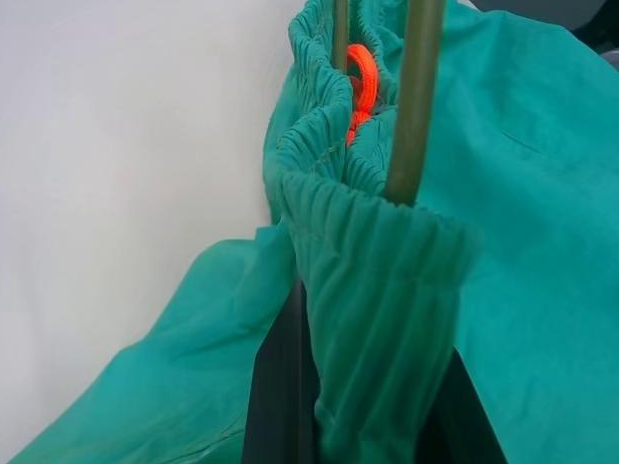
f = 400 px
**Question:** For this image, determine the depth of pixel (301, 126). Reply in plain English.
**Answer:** The estimated depth of pixel (301, 126) from the camera is 77 millimetres.

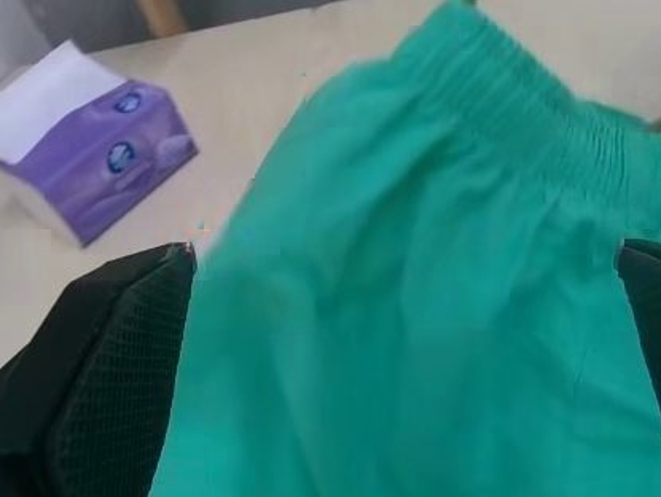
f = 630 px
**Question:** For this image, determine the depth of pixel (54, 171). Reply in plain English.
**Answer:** The estimated depth of pixel (54, 171) from the camera is 436 millimetres.

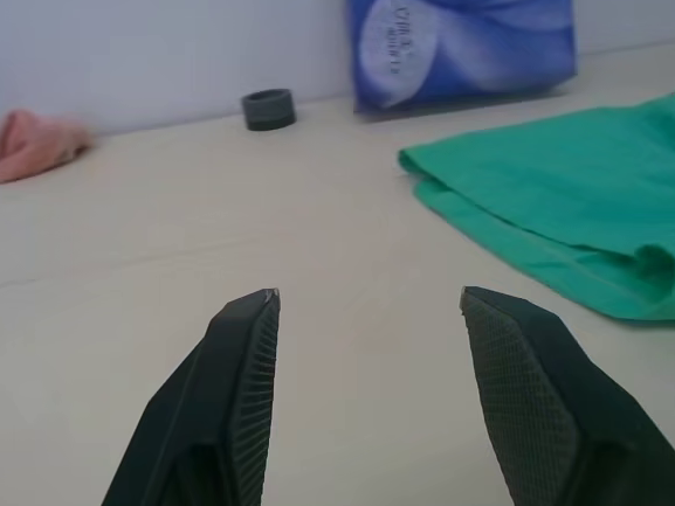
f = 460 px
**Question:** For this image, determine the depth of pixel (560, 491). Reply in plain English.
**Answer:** The estimated depth of pixel (560, 491) from the camera is 62 millimetres.

